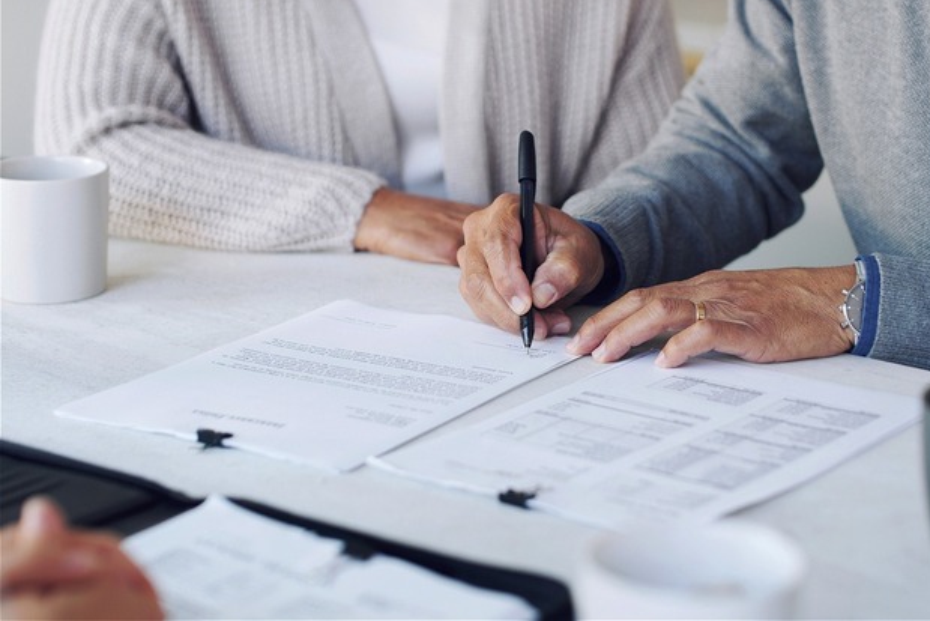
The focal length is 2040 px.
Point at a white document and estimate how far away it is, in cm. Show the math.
Location: (660, 439)
Edges: (371, 462), (917, 417)
Span in pixels = √((917 − 371)² + (462 − 417)²) = 548 px
Real span ≈ 31.0 cm
Distance from the camera = focal length × real span / span in pixels = 2040 × 31.0 / 548 = 115.4 cm
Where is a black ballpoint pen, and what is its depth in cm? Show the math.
Location: (528, 224)
Edges: (526, 131), (528, 351)
Span in pixels = √((528 − 526)² + (351 − 131)²) = 220 px
Real span ≈ 14.9 cm
Distance from the camera = focal length × real span / span in pixels = 2040 × 14.9 / 220 = 138.2 cm
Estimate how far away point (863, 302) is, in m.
1.315
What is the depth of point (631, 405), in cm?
121.1
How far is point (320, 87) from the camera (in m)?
1.768
